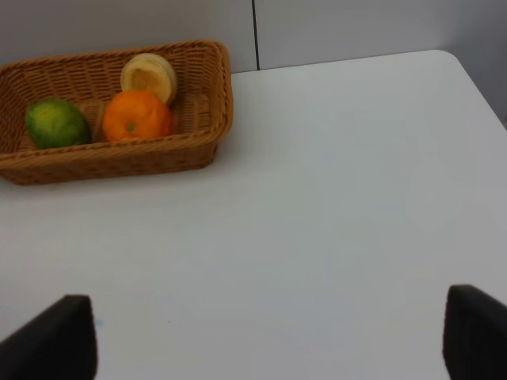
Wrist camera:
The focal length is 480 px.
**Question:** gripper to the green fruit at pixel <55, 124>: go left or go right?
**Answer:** Left

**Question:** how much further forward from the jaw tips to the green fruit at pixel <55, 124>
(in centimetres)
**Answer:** About 39.2 centimetres

